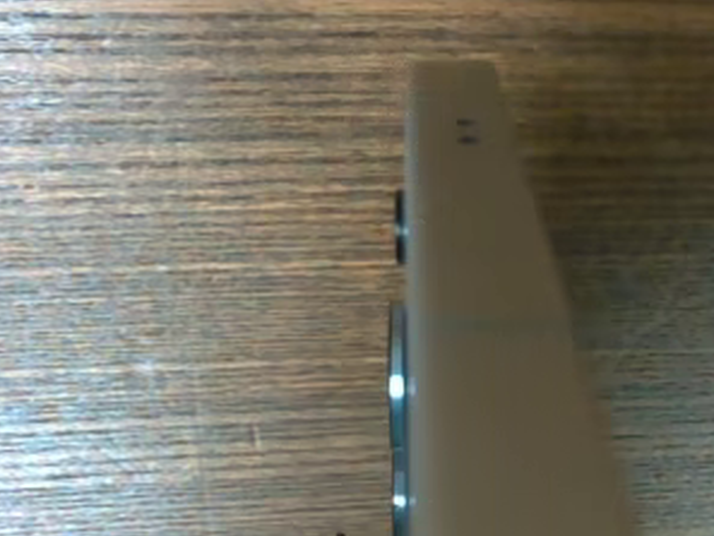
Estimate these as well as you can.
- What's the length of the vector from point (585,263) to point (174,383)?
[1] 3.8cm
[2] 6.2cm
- 2
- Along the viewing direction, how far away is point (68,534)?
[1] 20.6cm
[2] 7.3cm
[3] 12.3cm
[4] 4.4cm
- 3
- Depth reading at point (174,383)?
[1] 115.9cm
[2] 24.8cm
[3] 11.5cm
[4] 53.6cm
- 3
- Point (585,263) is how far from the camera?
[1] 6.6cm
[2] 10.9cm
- 2
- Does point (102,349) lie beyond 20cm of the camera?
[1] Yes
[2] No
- 2
